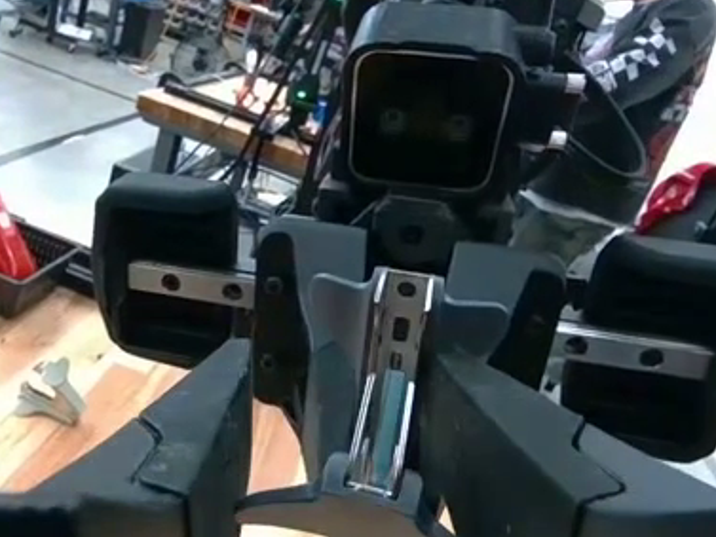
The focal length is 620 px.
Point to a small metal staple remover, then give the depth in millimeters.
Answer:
(52,393), 487 millimeters

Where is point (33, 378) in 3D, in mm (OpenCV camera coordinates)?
(-279, 95, 497)

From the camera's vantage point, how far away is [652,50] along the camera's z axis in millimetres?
1561

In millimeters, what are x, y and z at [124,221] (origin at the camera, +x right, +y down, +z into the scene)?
(-72, -15, 183)

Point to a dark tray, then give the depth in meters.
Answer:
[10, 293], 0.557 meters

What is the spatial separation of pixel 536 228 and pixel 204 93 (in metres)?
1.084

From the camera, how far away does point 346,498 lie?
0.280 feet

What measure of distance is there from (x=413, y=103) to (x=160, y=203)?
0.081m

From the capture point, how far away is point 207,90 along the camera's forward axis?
1.979m

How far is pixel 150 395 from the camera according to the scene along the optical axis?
1.843ft

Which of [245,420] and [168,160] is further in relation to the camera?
[168,160]

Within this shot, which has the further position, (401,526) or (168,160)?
(168,160)

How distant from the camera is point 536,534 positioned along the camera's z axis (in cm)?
7.0

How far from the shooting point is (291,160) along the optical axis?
70.78 inches

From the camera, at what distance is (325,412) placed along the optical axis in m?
0.122

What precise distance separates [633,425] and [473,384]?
5.04 inches

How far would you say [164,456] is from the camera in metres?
0.064

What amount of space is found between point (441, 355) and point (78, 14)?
20.640 ft

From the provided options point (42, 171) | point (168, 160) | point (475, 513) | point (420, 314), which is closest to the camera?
point (475, 513)
